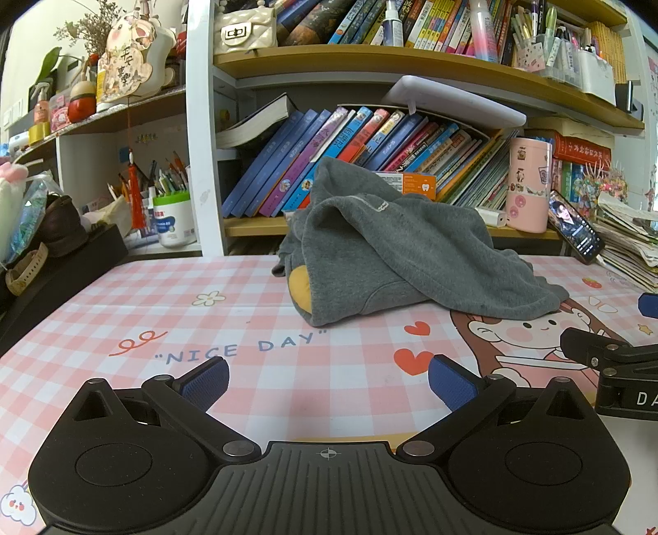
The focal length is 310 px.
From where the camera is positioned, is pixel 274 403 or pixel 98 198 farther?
pixel 98 198

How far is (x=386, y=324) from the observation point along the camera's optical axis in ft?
0.925

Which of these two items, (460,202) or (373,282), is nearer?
(373,282)

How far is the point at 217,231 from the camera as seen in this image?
0.459 metres

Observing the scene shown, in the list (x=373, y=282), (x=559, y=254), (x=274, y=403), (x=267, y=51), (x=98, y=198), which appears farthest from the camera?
(x=98, y=198)

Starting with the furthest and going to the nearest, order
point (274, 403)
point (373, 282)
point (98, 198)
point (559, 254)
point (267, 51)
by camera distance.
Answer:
1. point (98, 198)
2. point (559, 254)
3. point (267, 51)
4. point (373, 282)
5. point (274, 403)

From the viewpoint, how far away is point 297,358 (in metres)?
0.239

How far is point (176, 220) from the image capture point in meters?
0.512

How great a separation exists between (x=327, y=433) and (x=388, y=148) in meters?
0.467

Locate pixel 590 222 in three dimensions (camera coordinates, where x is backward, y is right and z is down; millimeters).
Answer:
(-473, 563, -132)

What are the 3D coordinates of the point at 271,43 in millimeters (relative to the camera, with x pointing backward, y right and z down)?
(-361, -90, -371)

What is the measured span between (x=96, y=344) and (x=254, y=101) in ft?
1.840

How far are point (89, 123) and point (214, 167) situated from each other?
1.241 feet

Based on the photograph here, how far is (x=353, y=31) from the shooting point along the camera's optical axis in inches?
15.76

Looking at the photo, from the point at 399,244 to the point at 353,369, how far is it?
5.76 inches

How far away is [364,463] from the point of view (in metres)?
0.056

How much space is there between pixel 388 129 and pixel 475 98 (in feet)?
0.549

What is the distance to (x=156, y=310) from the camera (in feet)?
1.029

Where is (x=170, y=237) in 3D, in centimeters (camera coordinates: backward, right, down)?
(-52.1, -30.2, -8.8)

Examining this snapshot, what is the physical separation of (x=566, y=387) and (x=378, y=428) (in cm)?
12.5

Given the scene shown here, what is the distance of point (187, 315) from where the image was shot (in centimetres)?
30.2

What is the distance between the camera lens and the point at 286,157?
19.65 inches

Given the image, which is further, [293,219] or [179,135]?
[179,135]
